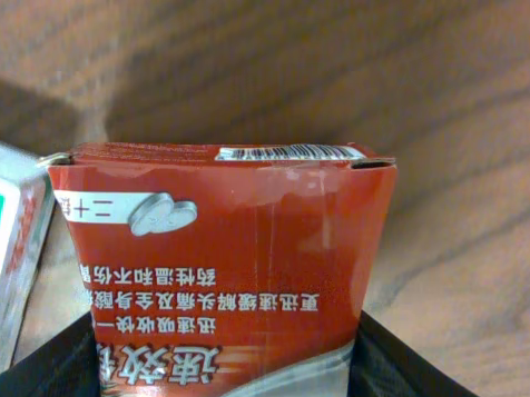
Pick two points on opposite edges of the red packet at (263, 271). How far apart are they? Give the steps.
True size ≈ 5.6 cm
Opposite edges: (80, 271), (368, 272)
Apparent size = √((368 − 80)² + (272 − 271)²) = 288 px
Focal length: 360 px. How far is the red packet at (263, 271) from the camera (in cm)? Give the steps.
Depth = focal length × true size / apparent size = 360 × 5.6 / 288 = 7.0 cm
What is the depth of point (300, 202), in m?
0.064
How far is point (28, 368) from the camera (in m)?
0.061
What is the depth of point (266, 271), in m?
0.067
